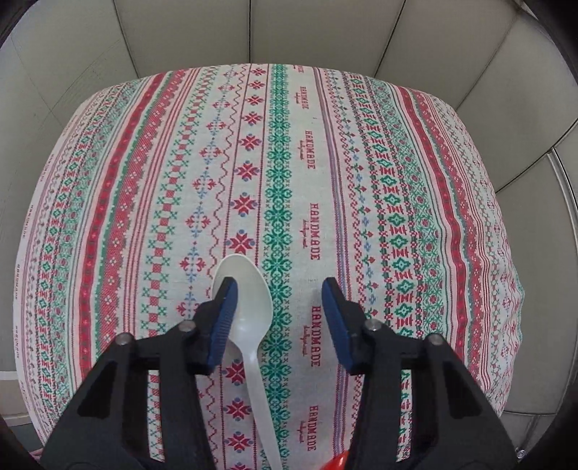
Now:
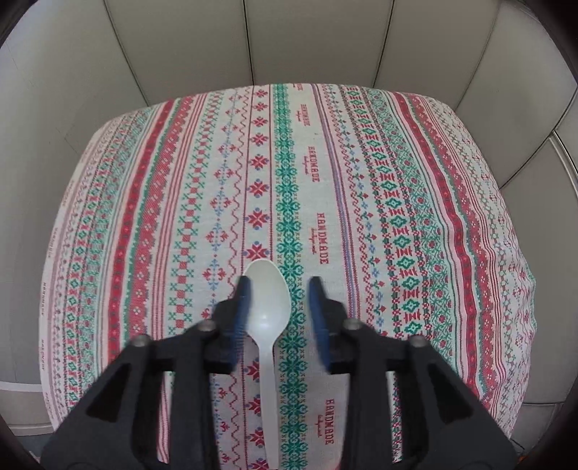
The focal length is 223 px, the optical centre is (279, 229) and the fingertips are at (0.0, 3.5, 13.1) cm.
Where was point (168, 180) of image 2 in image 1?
[150, 156]
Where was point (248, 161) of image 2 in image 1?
[238, 141]
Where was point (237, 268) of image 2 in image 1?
[218, 259]
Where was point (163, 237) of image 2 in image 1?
[139, 219]
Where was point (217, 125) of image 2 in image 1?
[208, 100]
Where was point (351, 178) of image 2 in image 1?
[349, 169]
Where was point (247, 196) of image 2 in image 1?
[234, 178]
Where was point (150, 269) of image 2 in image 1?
[124, 254]
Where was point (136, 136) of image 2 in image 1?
[121, 108]
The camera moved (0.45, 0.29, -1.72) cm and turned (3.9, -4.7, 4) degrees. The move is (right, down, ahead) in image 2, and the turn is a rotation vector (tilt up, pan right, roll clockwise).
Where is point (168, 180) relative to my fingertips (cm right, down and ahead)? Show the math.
Match in image 1: (150, 156)
Lens distortion: too large to triangulate
Estimated depth ≈ 19.5 cm
Right of the camera ≈ -10.8 cm
Down from the camera ≈ -4.8 cm
Offset = (right, down, depth) - fingertips = (-10.8, -4.8, 19.5) - (0.0, 3.5, 13.1) = (-10.8, -8.3, 6.4) cm
Between the fingers? no
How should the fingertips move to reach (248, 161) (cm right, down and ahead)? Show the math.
Match in image 1: (238, 141)
Lens distortion: small
Corrected for the turn = (238, 141) rotated by (-3.9, 4.7, -4) degrees = (252, 161)
Parallax in x = 252 - 248 = 4 px, too small to triangulate
Estimated depth ≈ 19.6 cm
Right of the camera ≈ -2.8 cm
Down from the camera ≈ -6.2 cm
Offset = (right, down, depth) - fingertips = (-2.8, -6.2, 19.6) - (0.0, 3.5, 13.1) = (-2.8, -9.7, 6.5) cm
Between the fingers? no
